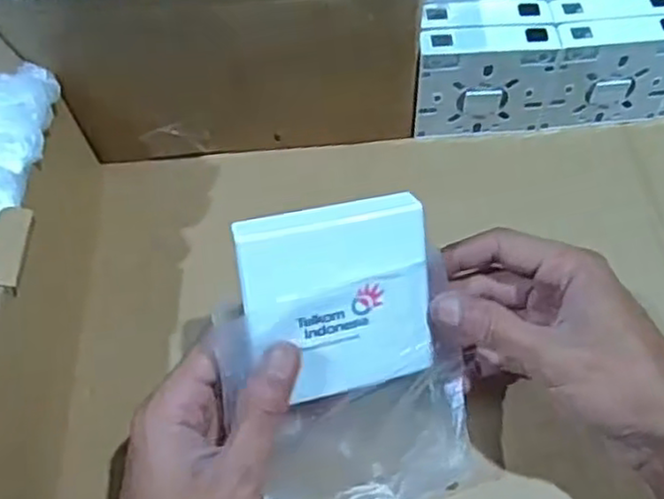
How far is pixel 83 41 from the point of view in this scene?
14.97 inches

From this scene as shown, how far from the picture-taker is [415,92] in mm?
432

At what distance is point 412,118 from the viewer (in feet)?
1.503

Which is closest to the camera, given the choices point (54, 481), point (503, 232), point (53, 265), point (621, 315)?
point (621, 315)

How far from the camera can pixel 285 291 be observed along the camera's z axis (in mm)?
315

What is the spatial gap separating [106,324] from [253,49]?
17.9 centimetres

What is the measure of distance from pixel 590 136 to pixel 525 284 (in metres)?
0.164

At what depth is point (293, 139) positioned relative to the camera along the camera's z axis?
0.467m

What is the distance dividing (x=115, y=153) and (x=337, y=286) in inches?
8.56

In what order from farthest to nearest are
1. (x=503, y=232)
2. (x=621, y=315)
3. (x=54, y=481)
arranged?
1. (x=54, y=481)
2. (x=503, y=232)
3. (x=621, y=315)

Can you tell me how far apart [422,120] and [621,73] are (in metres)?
0.133

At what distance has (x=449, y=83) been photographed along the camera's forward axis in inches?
16.78

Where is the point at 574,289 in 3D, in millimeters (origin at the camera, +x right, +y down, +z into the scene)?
(115, 18, 326)

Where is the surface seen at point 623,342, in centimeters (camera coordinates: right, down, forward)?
(13.0, 4.1, 30.6)

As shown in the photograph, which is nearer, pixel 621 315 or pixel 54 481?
pixel 621 315

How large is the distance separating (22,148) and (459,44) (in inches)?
9.59

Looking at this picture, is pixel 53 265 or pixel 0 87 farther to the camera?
pixel 53 265

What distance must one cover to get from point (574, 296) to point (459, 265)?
0.195ft

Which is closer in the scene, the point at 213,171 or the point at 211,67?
the point at 211,67

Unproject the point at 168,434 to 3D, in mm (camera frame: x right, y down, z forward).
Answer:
(-67, 76, 319)

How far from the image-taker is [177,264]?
0.443 metres

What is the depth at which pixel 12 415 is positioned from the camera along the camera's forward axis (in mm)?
383

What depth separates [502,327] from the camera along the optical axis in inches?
12.70
